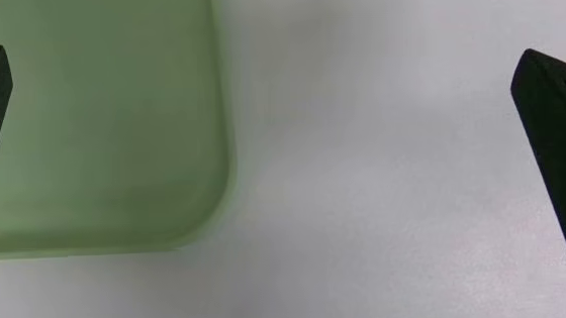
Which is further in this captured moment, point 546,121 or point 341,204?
point 341,204

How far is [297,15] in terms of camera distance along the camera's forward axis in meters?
0.23

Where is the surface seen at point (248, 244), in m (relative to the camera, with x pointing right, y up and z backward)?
(-0.014, -0.032, -0.249)

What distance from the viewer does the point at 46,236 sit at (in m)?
0.25

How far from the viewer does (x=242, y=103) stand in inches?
9.44

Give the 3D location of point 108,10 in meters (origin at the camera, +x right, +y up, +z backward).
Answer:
(-0.065, 0.056, -0.236)

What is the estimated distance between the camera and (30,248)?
256 mm

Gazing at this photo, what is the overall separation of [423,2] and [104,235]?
14.6cm

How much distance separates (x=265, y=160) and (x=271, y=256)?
0.04m

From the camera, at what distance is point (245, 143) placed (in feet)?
0.80

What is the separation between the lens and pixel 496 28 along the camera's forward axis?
229mm

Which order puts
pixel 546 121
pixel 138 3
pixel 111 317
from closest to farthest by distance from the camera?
pixel 546 121, pixel 138 3, pixel 111 317

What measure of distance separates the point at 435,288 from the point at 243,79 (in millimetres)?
101

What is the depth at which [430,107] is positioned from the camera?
0.771 feet

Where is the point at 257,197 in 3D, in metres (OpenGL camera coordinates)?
(-0.010, -0.014, -0.245)

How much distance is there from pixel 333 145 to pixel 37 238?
121mm

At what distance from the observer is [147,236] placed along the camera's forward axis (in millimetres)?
250

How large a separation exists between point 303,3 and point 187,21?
1.68 inches

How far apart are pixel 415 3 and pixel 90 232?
0.485 ft

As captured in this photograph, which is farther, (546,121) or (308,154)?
(308,154)

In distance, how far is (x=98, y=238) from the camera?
252mm

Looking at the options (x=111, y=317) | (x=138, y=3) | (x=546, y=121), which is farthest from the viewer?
(x=111, y=317)

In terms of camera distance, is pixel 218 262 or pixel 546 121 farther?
pixel 218 262
